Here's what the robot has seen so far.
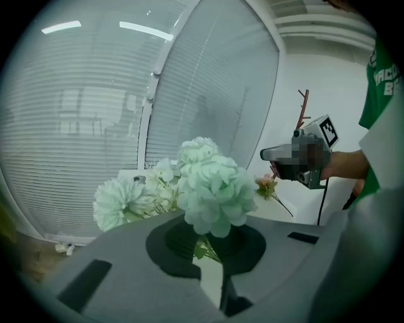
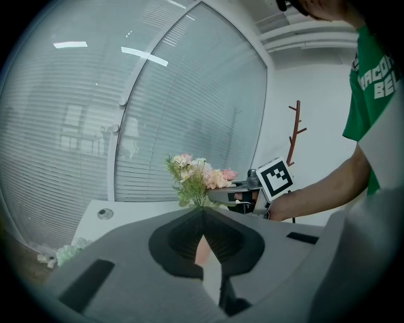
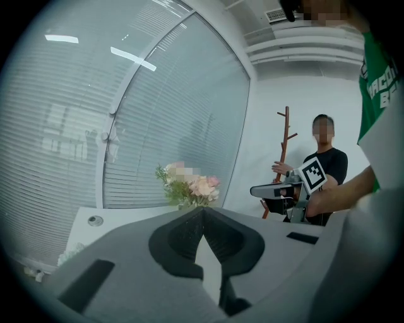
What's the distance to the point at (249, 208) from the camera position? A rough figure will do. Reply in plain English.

In camera coordinates, the point at (249, 208) has a depth of 93 cm.

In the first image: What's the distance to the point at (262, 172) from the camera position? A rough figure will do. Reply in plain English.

The estimated depth of the point at (262, 172) from the camera is 102 cm.

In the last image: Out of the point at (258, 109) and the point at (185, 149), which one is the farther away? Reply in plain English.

Given the point at (258, 109) and the point at (185, 149), the farther one from the lens is the point at (258, 109).

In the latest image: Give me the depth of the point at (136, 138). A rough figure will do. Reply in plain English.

From the lens, the point at (136, 138) is about 39 cm away.

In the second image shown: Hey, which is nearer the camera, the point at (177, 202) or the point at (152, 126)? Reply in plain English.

Comparing the point at (177, 202) with the point at (152, 126), the nearer to the camera is the point at (152, 126).

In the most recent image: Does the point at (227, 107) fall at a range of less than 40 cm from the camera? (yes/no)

no

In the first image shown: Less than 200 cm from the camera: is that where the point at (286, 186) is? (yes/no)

yes

